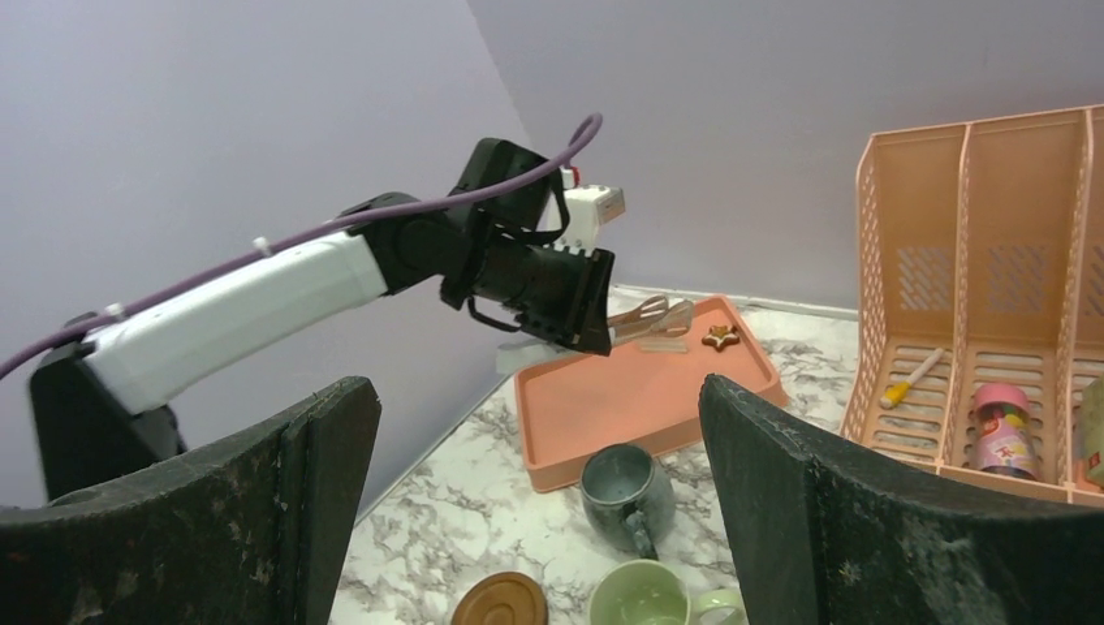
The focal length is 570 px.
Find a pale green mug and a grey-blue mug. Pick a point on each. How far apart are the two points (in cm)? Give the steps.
Pale green mug: pixel (642, 595), depth ≈ 50.2 cm
Grey-blue mug: pixel (626, 488), depth ≈ 58.6 cm
Gap in the image plane ≈ 7.0 cm
Depth gap = 58.6 - 50.2 = 8.4 cm
Total distance = √(gap in the image plane² + depth gap²) = √(7.0² + 8.4²) = 10.9 cm
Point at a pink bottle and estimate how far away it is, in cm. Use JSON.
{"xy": [1005, 456], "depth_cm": 48.7}
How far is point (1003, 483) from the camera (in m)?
0.440
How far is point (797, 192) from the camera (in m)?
0.722
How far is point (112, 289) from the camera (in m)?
0.608
